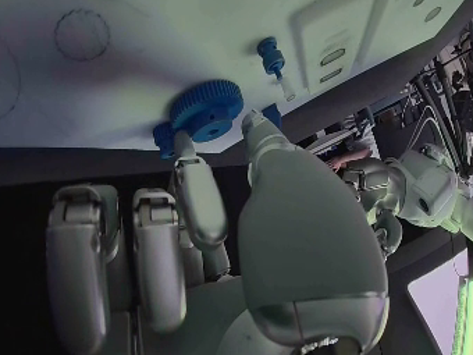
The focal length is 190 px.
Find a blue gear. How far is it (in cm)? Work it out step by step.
Location: (199, 109)
Opposite edges: (172, 129), (241, 94)
Apparent span = √((241 − 172)² + (129 − 94)²) = 77 px
True span ≈ 5.6 cm
Depth = focal length × true span ÷ apparent span = 190 × 5.6 ÷ 77 = 13.8 cm
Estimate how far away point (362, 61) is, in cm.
16.1
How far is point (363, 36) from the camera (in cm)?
11.9
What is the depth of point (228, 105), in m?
0.14
